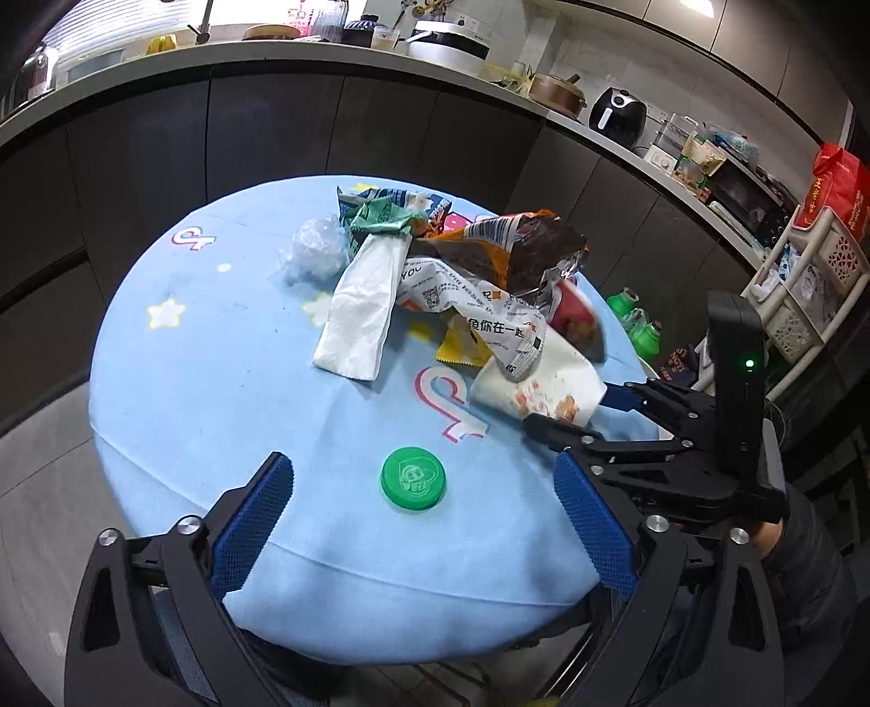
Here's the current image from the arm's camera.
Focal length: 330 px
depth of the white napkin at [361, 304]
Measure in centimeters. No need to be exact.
22 cm
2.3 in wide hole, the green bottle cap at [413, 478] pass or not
yes
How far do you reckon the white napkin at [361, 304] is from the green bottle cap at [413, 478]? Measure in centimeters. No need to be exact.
12 cm
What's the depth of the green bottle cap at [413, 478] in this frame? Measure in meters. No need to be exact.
0.18 m
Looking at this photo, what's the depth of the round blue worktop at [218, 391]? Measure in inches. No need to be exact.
7 in
